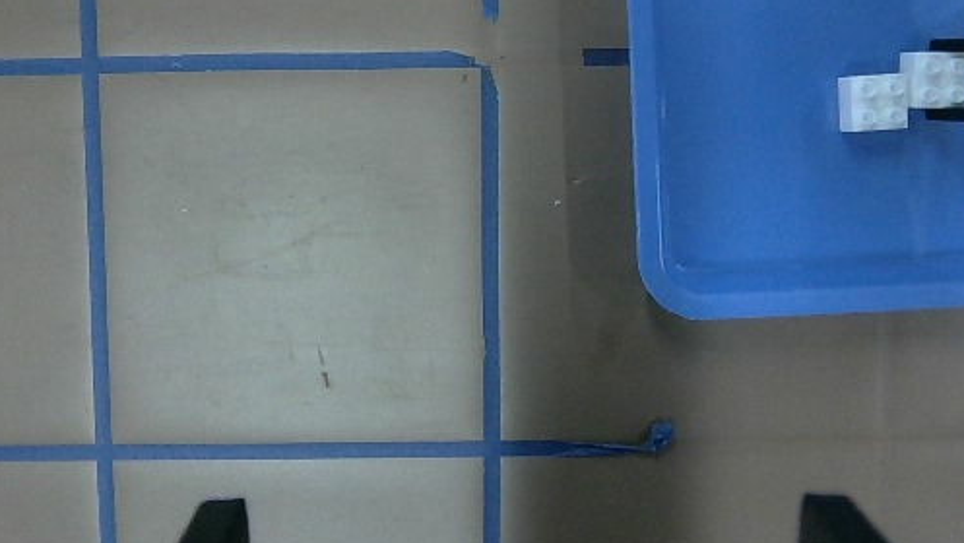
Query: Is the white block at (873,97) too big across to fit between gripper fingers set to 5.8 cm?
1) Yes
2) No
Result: 2) No
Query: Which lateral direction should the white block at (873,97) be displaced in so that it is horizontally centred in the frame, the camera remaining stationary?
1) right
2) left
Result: 2) left
